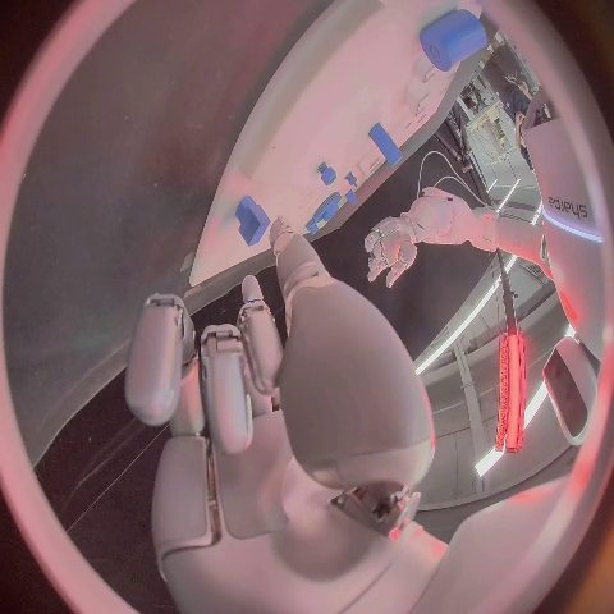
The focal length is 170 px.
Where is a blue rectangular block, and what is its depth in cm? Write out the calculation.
Location: (252, 218)
Endpoints: (239, 230), (261, 209)
Apparent size = √((261 − 239)² + (230 − 209)²) = 30 px
Physical size ≈ 2.1 cm
Depth = focal length × physical size / apparent size = 170 × 2.1 / 30 = 11.9 cm
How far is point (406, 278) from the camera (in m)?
1.103
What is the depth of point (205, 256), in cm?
13.9
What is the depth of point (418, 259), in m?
1.060
